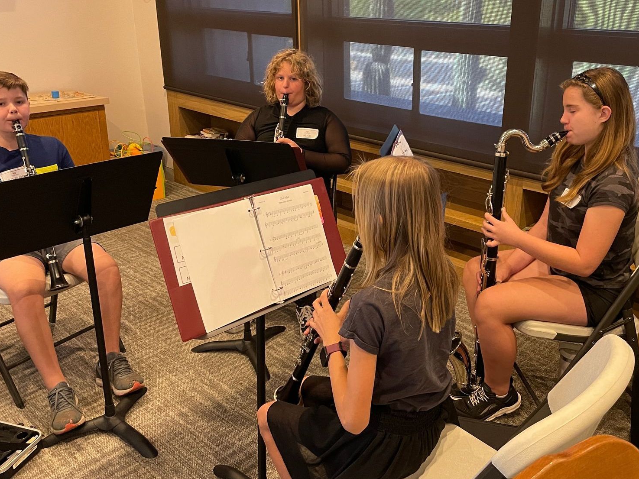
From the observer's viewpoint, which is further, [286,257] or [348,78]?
[348,78]

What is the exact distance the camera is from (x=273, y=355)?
2556mm

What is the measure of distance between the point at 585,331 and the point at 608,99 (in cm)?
71

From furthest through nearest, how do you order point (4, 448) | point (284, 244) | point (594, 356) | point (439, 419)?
point (4, 448) > point (284, 244) > point (439, 419) > point (594, 356)

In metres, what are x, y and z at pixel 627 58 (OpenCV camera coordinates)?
(1.16, -0.68, 2.29)

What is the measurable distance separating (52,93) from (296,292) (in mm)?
3297

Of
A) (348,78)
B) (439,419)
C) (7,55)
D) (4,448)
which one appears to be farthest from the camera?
(7,55)

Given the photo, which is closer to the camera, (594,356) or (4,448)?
(594,356)

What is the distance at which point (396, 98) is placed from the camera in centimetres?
315

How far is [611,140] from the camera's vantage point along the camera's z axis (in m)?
1.84

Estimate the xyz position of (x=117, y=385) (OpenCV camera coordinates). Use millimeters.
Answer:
(-735, 533, 2289)

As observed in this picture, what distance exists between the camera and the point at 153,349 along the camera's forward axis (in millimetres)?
2612

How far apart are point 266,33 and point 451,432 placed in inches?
116

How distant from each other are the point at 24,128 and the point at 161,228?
3.93 ft

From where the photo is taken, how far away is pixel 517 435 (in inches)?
38.1

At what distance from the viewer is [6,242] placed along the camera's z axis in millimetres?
1753

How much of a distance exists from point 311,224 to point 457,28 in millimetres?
1551

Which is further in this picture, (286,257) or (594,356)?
(286,257)

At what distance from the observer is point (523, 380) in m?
2.15

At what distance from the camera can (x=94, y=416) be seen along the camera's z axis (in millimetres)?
2215

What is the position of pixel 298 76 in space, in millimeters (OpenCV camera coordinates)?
(-89, -685, 2613)

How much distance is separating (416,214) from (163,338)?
5.71 ft

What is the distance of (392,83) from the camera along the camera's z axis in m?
3.15
